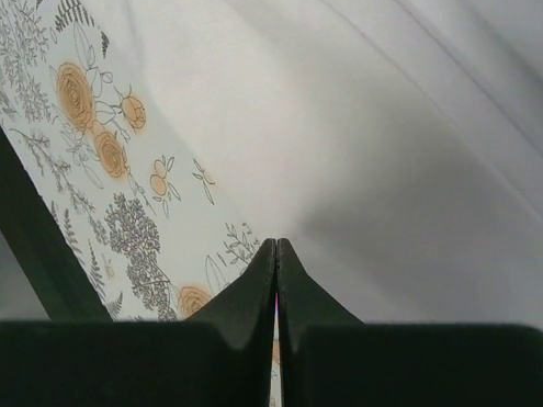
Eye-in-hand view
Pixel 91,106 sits 24.2 centimeters from the camera.
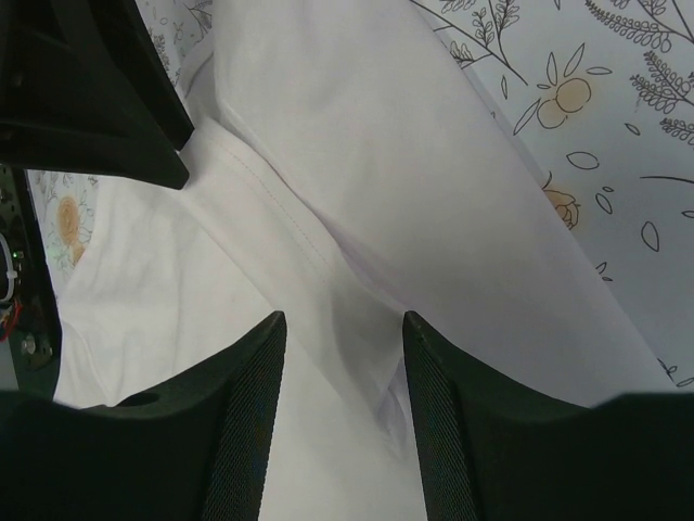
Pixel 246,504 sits 9.2 centimeters from the camera.
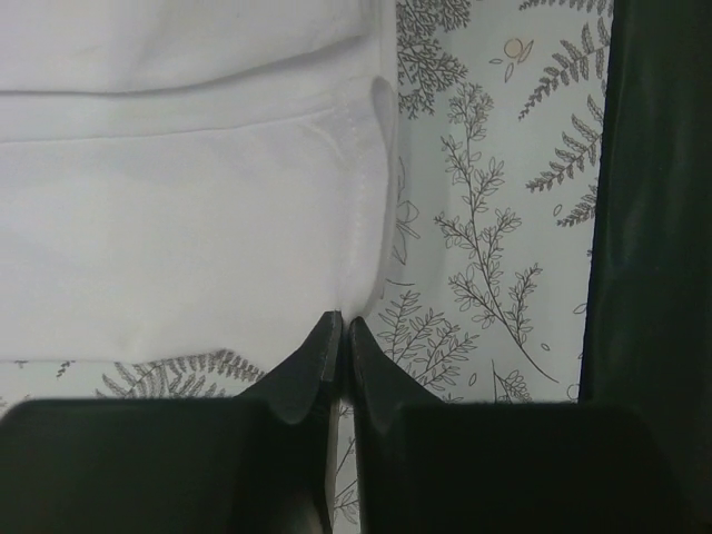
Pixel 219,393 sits 19.2 centimeters from the camera.
